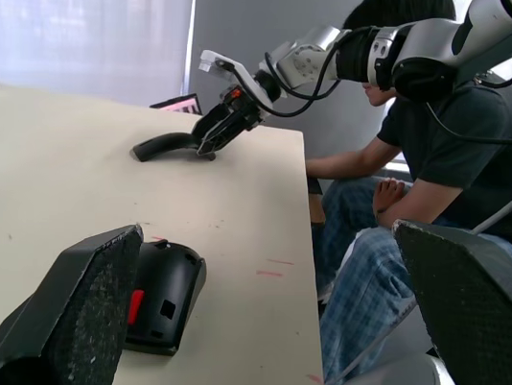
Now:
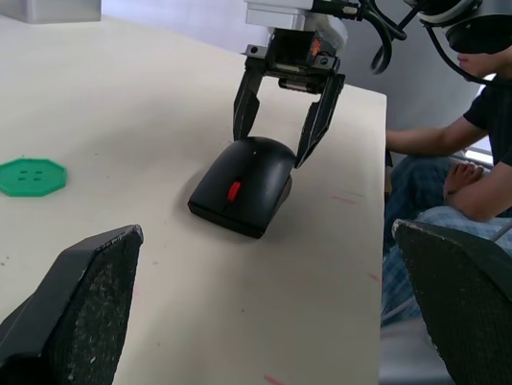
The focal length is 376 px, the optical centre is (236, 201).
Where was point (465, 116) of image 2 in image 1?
[379, 136]
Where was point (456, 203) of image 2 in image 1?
[387, 220]
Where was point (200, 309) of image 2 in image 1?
out of view
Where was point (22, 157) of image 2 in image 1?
out of view
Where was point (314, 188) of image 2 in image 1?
[235, 265]
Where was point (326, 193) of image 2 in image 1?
[249, 268]
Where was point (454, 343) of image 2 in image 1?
on the gripper
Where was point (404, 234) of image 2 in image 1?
on the gripper
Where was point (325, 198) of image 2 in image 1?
[248, 275]
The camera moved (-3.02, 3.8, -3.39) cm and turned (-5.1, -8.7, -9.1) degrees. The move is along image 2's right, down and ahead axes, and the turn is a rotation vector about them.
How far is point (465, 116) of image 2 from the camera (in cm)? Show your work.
In image 1: (379, 136)
Lens distortion: small
Corrected for the turn = (379, 136) rotated by (5.1, 8.7, 9.1) degrees = (465, 125)
Parallax in y = 125 - 116 = 9 px, too small to triangulate
Depth ~ 104.8 cm
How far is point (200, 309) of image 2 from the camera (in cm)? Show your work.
In image 1: out of view, so can't triangulate
Depth ~ 19.2 cm
